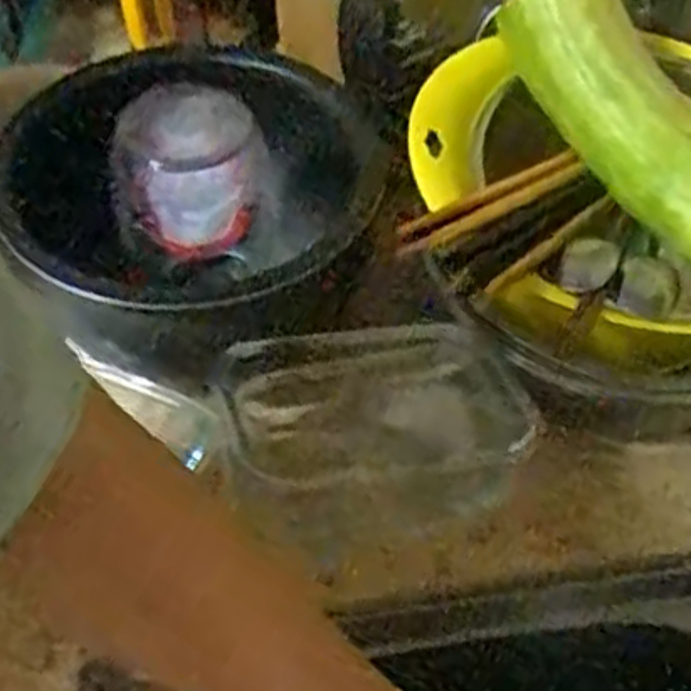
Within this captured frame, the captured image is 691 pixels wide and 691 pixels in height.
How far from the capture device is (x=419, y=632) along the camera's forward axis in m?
0.593

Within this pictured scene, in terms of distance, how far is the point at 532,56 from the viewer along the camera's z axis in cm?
60.0

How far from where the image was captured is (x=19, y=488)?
0.355 m

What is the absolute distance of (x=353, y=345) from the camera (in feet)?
1.970

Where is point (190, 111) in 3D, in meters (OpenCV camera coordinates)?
(-0.088, -0.135, 0.599)

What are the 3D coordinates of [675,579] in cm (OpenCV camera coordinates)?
(20.1, 14.3, 59.4)

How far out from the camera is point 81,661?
21.45 inches

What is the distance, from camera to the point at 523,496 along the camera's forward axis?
24.34 inches

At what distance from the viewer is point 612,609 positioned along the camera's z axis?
59.7cm

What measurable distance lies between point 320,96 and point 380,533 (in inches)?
11.53

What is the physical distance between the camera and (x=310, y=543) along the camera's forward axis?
0.608m

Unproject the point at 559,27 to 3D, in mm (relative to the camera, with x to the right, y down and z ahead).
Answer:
(125, -183, 584)

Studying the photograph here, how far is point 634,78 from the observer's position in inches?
22.61

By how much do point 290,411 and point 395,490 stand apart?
0.080 meters

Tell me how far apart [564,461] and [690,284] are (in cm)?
13.6

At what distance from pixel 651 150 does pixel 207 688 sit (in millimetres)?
385
